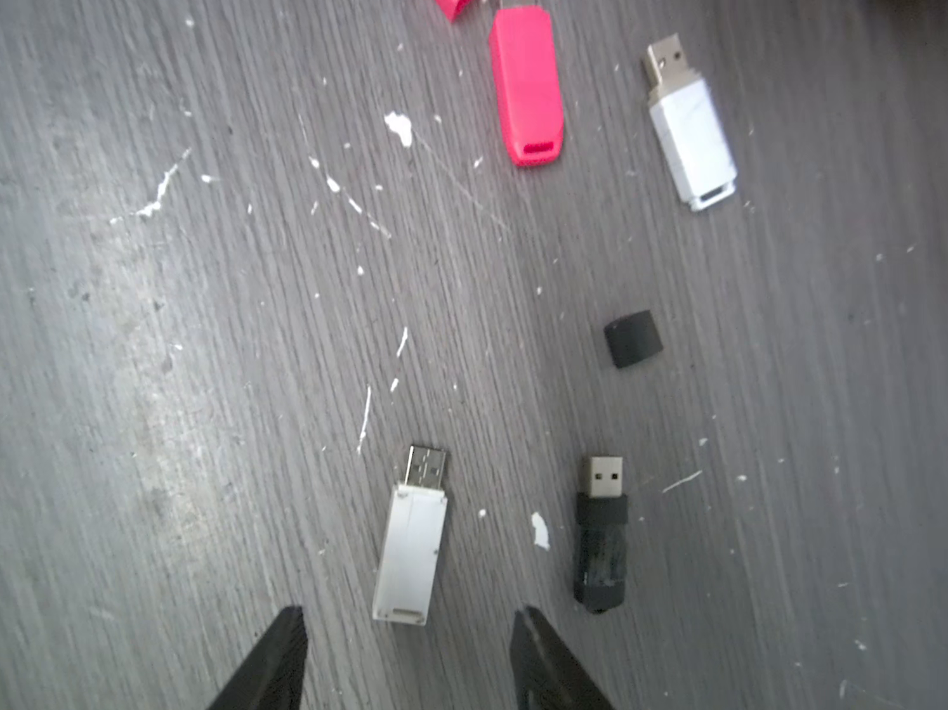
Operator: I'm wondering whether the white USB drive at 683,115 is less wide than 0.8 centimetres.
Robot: no
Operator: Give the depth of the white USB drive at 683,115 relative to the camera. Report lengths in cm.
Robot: 14.4 centimetres
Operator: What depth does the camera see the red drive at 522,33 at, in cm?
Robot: 13.5 centimetres
